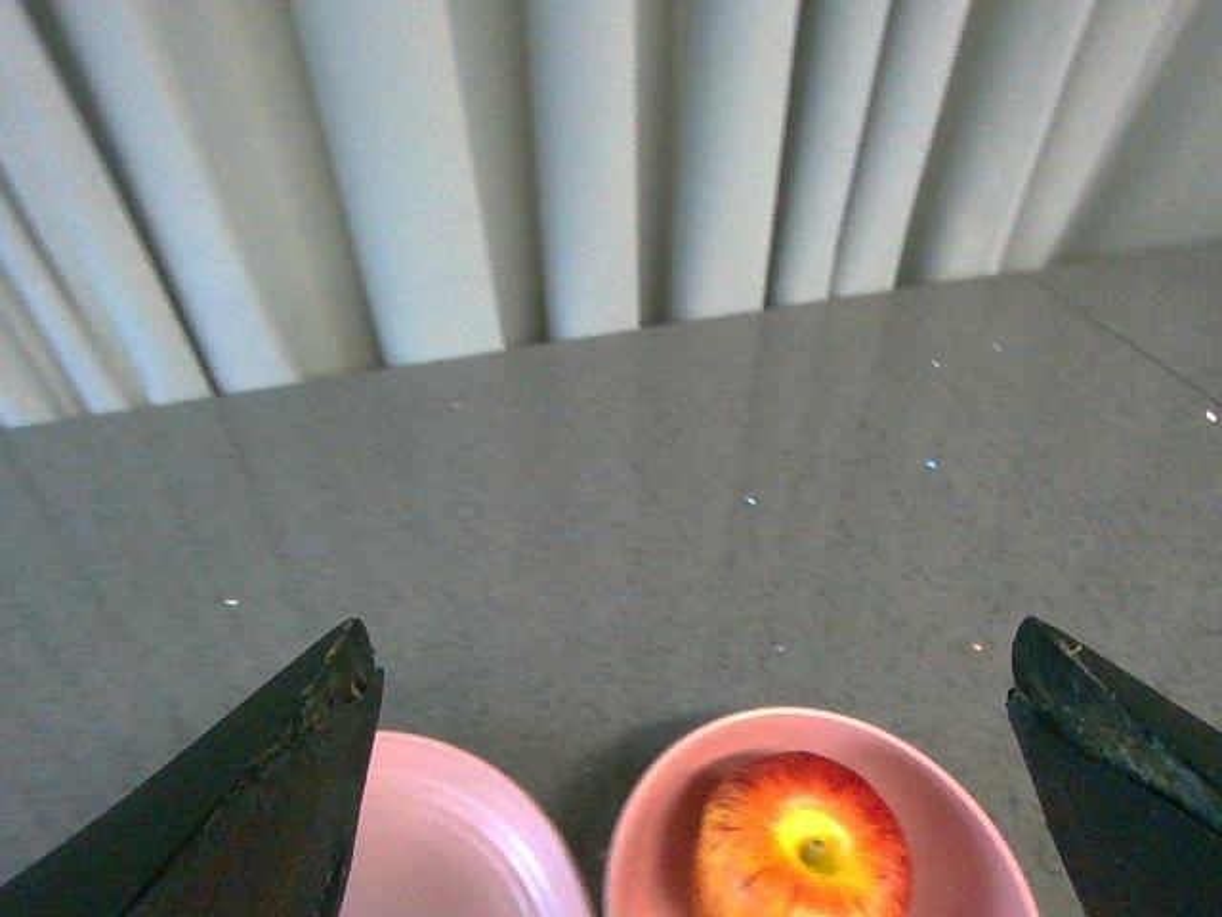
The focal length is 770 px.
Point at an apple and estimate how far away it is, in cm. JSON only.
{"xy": [799, 839], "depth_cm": 24.6}
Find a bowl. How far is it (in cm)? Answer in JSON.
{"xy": [965, 868], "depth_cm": 25.5}
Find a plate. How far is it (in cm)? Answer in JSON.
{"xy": [451, 839], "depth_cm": 29.5}
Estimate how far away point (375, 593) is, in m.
0.41
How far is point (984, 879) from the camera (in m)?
0.25
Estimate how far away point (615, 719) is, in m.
0.35
